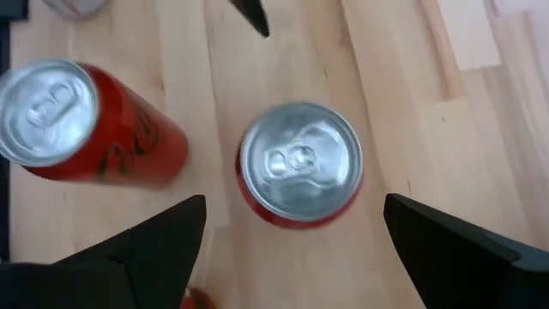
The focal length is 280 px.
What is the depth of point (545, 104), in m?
0.251
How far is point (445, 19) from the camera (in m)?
0.268
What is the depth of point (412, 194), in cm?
24.0
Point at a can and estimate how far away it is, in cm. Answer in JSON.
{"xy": [84, 133], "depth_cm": 13.0}
